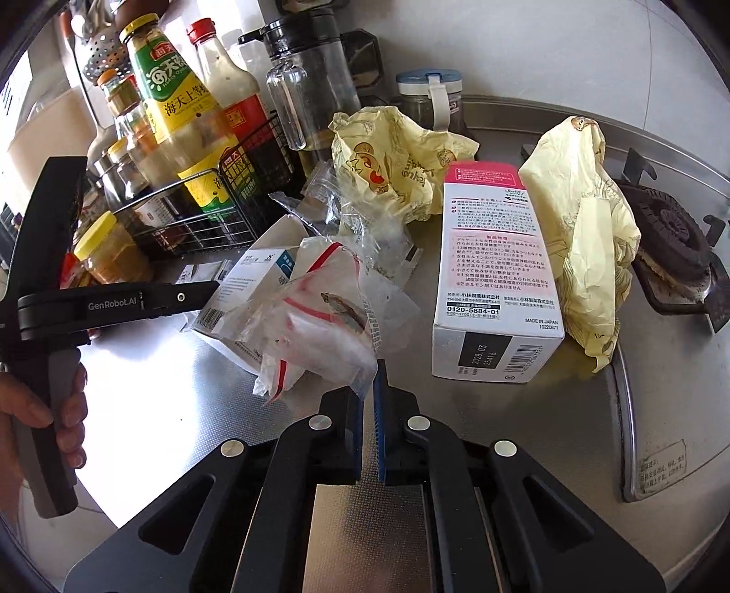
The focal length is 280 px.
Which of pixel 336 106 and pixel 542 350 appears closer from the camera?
pixel 542 350

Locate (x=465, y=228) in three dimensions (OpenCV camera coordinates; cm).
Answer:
(5.3, -3.7, 13.6)

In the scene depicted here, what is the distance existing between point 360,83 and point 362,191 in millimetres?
200

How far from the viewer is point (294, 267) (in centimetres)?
16.8

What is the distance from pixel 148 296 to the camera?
110mm

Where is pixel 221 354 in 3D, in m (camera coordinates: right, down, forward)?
(-0.110, 0.042, 0.193)

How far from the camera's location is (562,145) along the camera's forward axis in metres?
0.136

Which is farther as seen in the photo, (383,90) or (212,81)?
(383,90)

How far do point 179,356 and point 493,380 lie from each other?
9.41 inches

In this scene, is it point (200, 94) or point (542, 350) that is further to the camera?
point (200, 94)

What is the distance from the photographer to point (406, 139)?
20.4 centimetres

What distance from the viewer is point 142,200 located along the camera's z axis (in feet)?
0.714

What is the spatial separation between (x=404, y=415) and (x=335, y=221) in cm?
15.9

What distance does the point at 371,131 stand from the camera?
18.8 centimetres

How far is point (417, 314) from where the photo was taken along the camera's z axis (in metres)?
0.180

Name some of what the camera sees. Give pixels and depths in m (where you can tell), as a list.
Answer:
- gas burner (671,242)
- pink-white box (493,274): 0.116 m

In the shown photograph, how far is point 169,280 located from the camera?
27.0 cm

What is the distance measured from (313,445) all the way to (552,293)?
0.112 m
